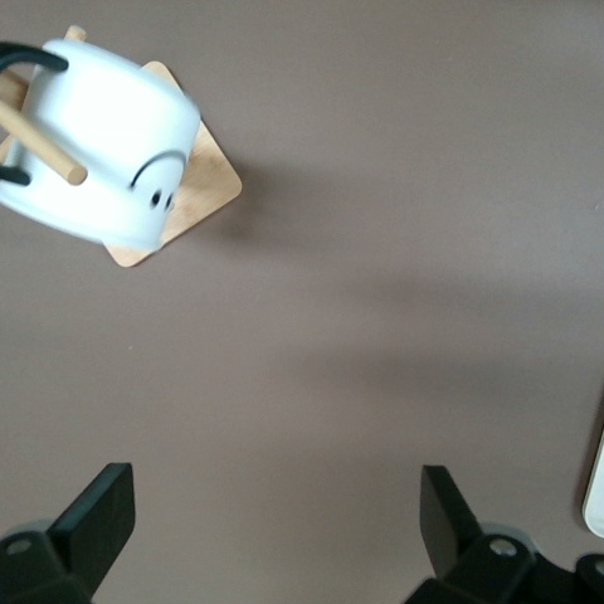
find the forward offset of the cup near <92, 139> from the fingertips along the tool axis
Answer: about 87 mm
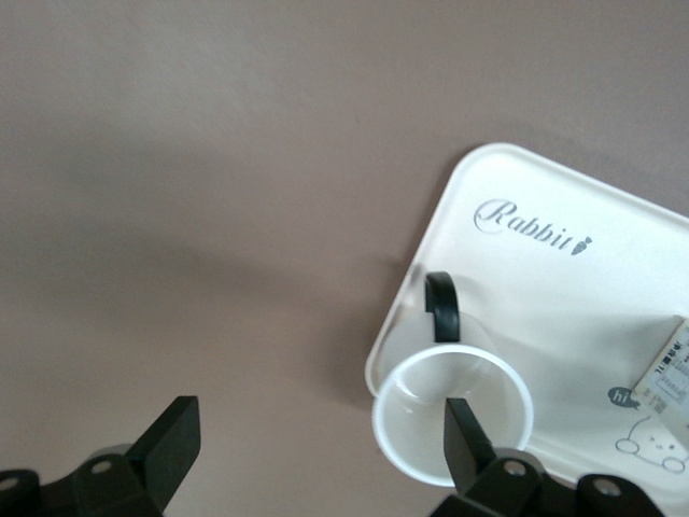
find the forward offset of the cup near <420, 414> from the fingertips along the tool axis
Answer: about 160 mm
